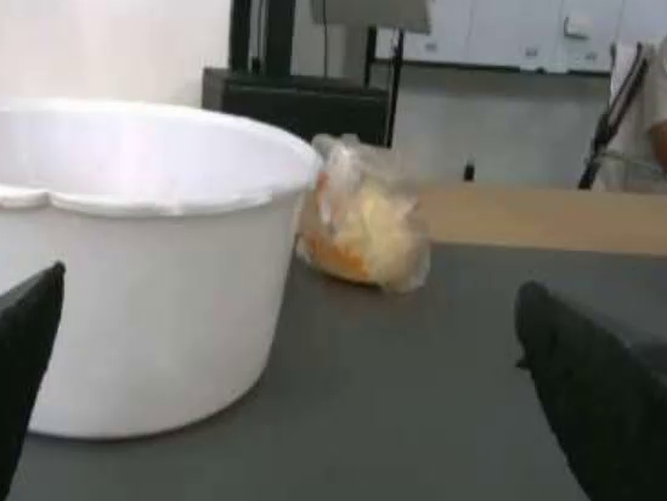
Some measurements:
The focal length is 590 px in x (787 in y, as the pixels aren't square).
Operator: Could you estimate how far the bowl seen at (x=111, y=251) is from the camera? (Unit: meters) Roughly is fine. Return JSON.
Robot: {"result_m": 0.22}
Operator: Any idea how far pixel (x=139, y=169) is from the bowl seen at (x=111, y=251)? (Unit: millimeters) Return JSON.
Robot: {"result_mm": 196}
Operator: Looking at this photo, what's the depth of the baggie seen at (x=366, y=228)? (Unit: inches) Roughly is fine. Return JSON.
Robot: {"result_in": 17}
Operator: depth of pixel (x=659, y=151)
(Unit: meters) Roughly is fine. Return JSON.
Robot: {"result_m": 2.02}
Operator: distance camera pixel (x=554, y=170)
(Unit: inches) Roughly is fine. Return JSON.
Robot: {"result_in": 133}
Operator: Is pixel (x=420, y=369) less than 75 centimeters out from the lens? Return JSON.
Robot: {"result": true}
